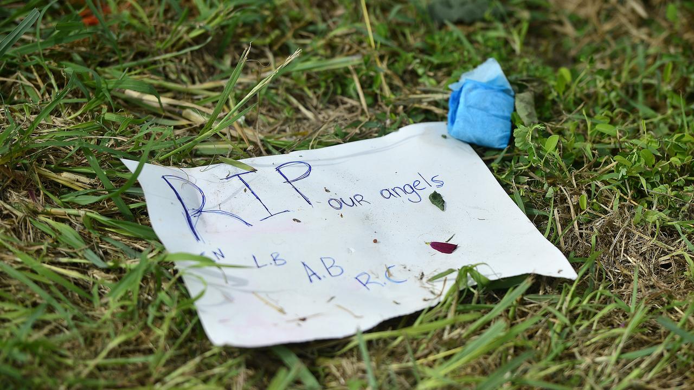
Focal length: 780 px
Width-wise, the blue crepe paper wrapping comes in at 56 millimeters.
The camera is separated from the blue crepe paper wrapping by 674 millimeters.
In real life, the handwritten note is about 270 millimeters long.
